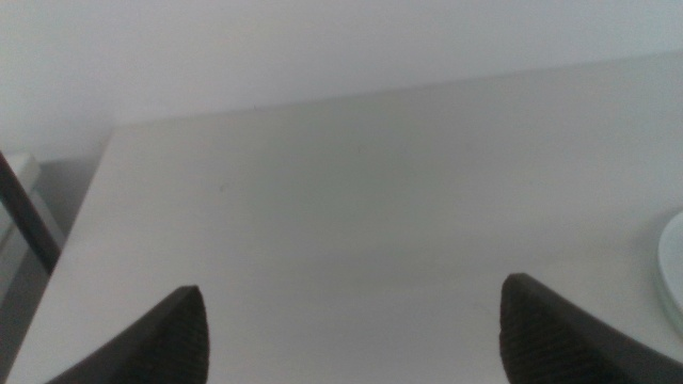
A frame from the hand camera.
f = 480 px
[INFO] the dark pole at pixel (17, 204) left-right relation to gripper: left
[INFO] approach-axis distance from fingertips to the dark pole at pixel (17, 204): 0.26 meters
